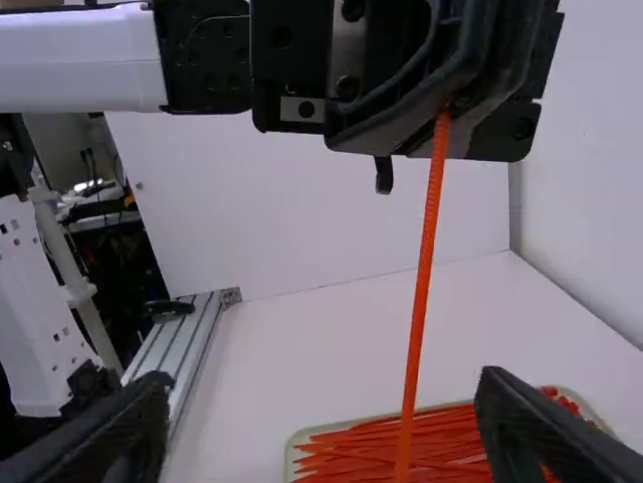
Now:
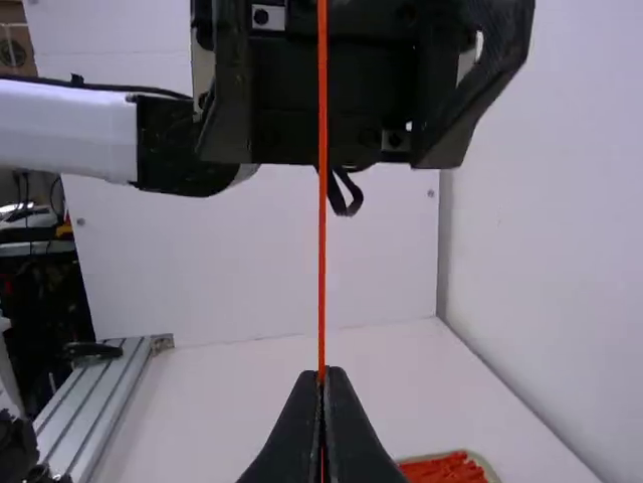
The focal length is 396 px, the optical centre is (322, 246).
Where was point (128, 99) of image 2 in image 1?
[143, 7]
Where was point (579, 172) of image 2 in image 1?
out of view
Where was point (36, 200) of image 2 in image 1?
[105, 176]
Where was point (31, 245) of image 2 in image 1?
[105, 217]
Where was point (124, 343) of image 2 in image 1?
[195, 299]
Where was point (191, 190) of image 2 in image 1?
[224, 107]
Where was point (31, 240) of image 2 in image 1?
[105, 213]
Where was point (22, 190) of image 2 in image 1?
[90, 167]
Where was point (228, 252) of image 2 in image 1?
[284, 201]
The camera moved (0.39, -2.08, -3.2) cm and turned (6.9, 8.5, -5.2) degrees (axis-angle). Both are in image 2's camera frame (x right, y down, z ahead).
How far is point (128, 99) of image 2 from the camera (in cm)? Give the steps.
Same point in image 1: (143, 7)
Lens distortion: small
Without the rotation = (143, 7) rotated by (-6.9, -8.5, 5.2) degrees = (103, 35)
Disparity in y = 35 - 99 = -64 px
Pixels from centre = 35 - 246 = -211 px
Depth = (focal length · move down - pixels from centre · move ahead) / disparity = (396 · (-2.08) - (-211) · (-3.2)) / (-64) = (-823.68 - 675.2) / (-64) = -1498.88 / (-64) = 23.4 cm
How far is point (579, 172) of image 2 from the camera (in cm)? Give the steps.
Same point in image 1: out of view, so can't triangulate
Estimated depth ≈ 53.2 cm
